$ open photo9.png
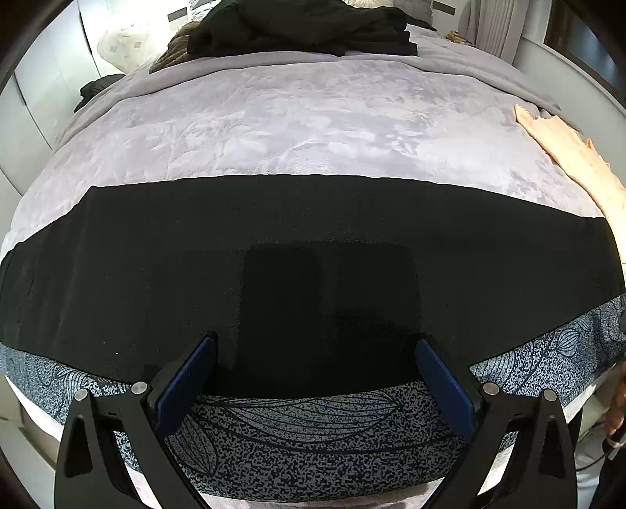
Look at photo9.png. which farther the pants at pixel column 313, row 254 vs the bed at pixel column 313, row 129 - The bed.
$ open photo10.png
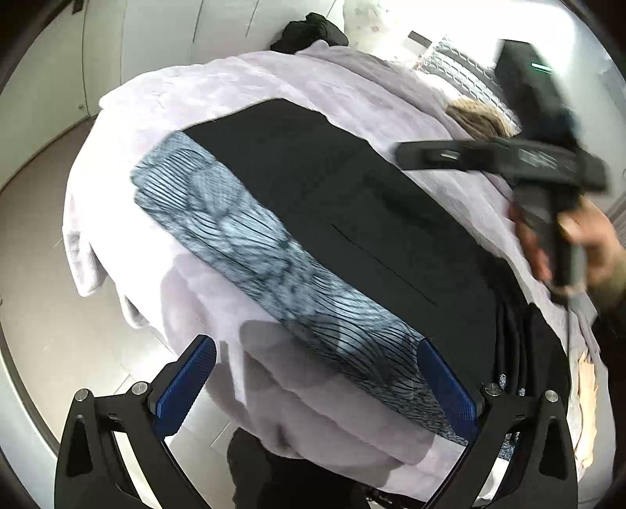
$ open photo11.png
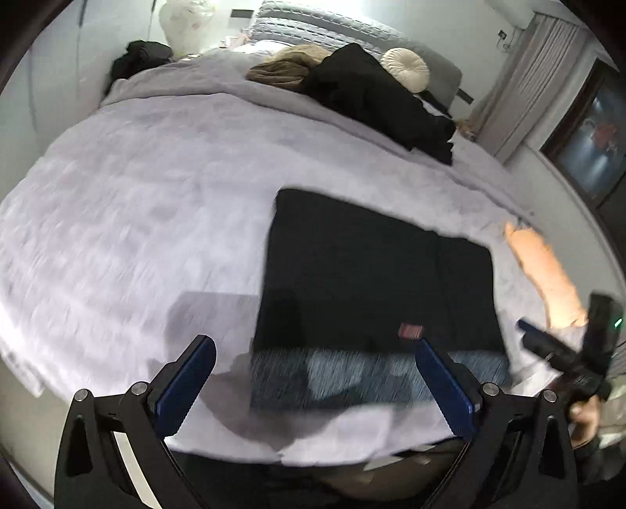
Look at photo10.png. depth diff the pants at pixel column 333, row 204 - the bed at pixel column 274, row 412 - 42 millimeters.
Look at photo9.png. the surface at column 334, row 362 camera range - 98 millimeters.
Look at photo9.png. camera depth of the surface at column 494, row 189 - 152 millimeters.
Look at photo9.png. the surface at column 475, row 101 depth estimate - 239 millimeters.
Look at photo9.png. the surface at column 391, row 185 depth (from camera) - 141 millimeters.
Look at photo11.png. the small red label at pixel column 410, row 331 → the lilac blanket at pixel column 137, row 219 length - 273 millimeters.
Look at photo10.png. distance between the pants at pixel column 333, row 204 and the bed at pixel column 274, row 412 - 117 millimeters.
